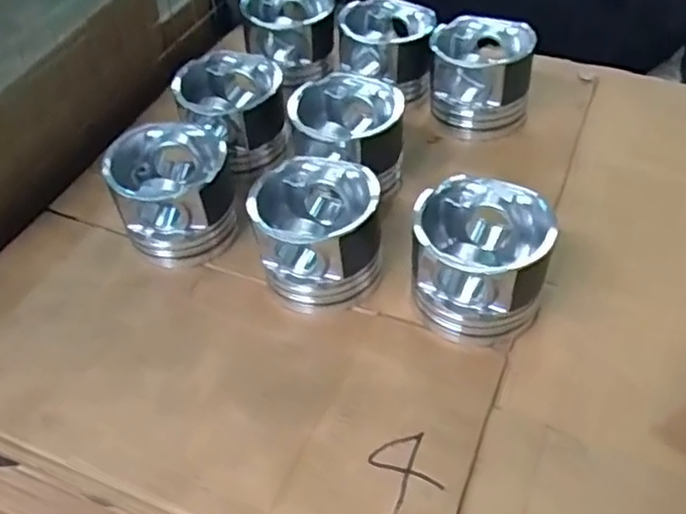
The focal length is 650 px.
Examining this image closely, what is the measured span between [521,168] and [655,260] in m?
0.178

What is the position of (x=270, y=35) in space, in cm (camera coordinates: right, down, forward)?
(-9.0, -27.6, 81.6)

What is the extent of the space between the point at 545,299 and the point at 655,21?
59.9 centimetres

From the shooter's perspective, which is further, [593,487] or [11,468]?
[11,468]

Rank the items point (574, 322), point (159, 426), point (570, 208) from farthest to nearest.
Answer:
point (570, 208) → point (574, 322) → point (159, 426)

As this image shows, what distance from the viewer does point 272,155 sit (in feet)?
2.449

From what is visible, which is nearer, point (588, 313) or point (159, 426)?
point (159, 426)

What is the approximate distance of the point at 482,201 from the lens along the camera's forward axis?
0.570m

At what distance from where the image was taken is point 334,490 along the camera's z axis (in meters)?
0.472

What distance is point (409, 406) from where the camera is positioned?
0.514 meters

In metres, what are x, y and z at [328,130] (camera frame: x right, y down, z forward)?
(-0.015, -0.127, 0.657)

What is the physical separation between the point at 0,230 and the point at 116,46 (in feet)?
0.855

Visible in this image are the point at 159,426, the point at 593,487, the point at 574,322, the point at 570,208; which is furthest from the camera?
the point at 570,208

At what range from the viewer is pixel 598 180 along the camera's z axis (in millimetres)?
694

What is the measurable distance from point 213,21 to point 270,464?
702mm

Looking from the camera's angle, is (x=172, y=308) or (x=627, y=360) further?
(x=172, y=308)

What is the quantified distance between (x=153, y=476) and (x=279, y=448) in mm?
99

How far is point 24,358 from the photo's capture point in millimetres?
563

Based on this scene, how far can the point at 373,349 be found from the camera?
0.557 m

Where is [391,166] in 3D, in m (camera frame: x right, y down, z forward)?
(0.050, -0.093, 0.672)

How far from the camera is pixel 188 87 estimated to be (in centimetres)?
71.7

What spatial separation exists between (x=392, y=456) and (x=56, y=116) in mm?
519

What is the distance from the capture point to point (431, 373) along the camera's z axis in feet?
1.762
